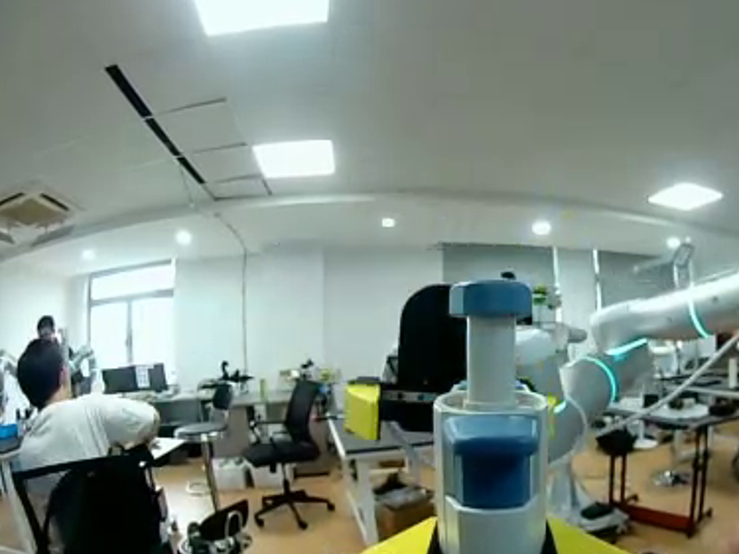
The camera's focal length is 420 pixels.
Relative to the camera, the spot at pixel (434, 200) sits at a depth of 3.98 m.
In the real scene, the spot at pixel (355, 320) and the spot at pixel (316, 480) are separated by 2.27 m, point to point.
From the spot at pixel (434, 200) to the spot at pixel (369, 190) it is 0.63 m.
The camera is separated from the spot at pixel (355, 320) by 5.32 m.
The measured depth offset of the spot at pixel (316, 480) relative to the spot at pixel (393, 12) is 1.77 m.
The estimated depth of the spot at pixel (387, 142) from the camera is 3.04 m.
